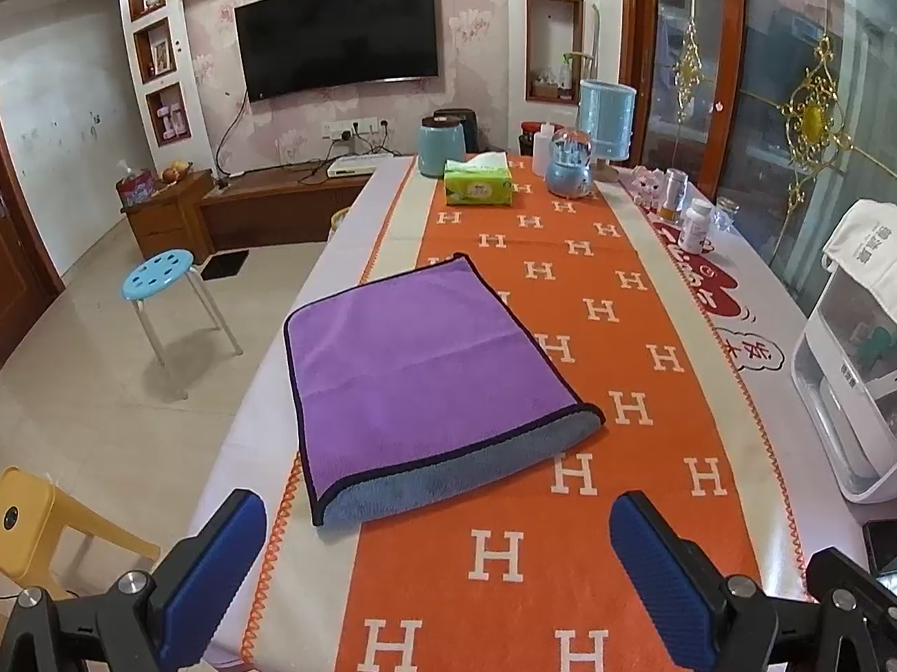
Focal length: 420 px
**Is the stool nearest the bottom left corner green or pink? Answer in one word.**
Yellow

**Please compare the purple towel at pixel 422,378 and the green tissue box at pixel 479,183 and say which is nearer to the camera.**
purple towel

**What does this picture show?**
It shows a robot gripper's view of a cloth laid out on a long covered table in a living room.

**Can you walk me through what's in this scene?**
A long table in a living room is covered with an orange and cream cloth patterned with white letter Hs, and a cloth with a dark border lies on it with one edge turned over. Tissues, bottles and other household items stand toward the far end, with a television on the wall beyond. Two stools are on the floor to the left, and two gripper fingers reach in from the bottom of the view.

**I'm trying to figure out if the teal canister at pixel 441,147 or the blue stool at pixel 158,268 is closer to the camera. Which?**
teal canister

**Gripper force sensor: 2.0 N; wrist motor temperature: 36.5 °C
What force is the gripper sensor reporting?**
The gripper force sensor reads 2.0 N.

